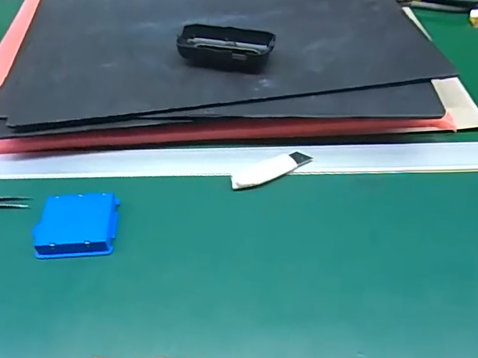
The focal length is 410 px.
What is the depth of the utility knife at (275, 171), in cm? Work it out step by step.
Edges: (231, 188), (312, 157)
Physical size across the line of sight: about 8.7 cm
Apparent size = sqrt((312 - 231)^2 + (188 - 157)^2) = 87 px
Distance = focal length * physical size / apparent size = 410 * 8.7 / 87 = 41.0 cm
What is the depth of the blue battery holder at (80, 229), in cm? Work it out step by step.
Edges: (32, 229), (117, 228)
Physical size across the line of sight: about 7.9 cm
Apparent size = sqrt((117 - 32)^2 + (229 - 228)^2) = 85 px
Distance = focal length * physical size / apparent size = 410 * 7.9 / 85 = 38.1 cm
